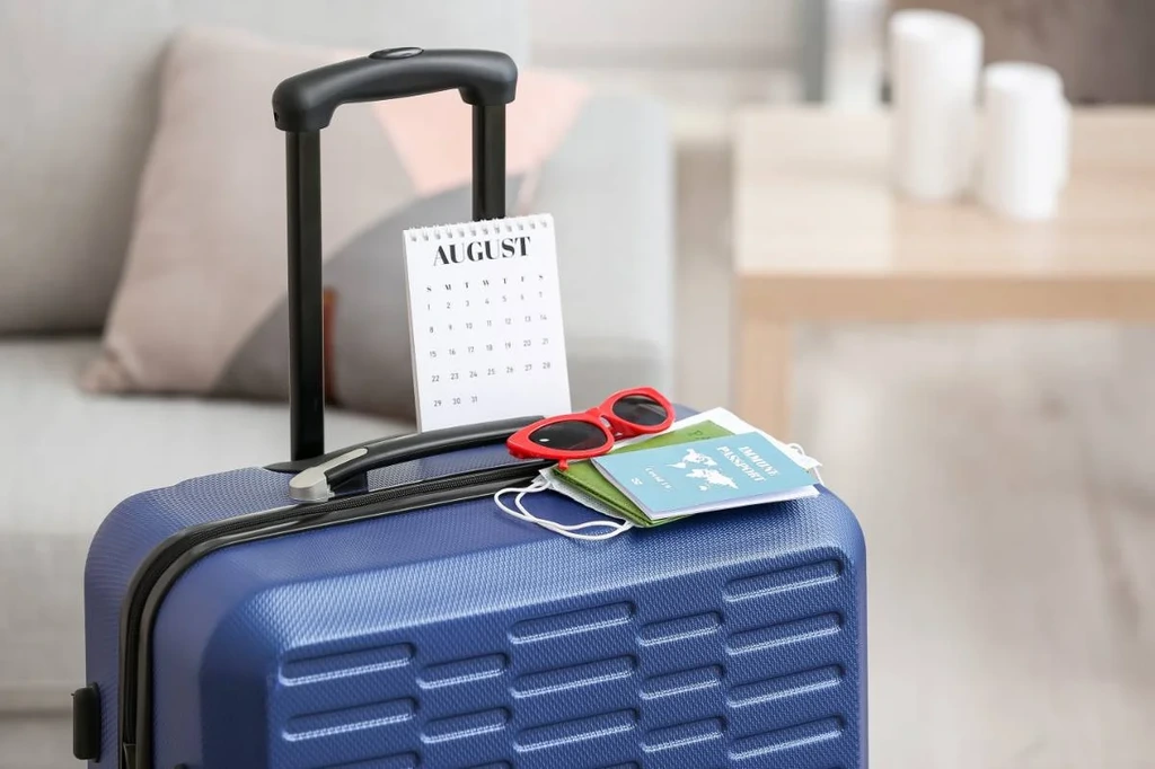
Between the paper calendar at pixel [486, 323] and the beige pillow at pixel [239, 223], the one lying at greater depth is the beige pillow.
Between pixel [85, 493] and the red sunglasses at pixel [593, 427], the one lying at greater depth is pixel [85, 493].
Between the teal passport cover at pixel [703, 473] and pixel [8, 482], the one lying at greater depth is pixel [8, 482].
Between pixel [1036, 140] and pixel [402, 515], the one lying at greater depth is pixel [1036, 140].
The black handle grip at pixel [303, 180] lies at roughly 1.7 meters from the camera.
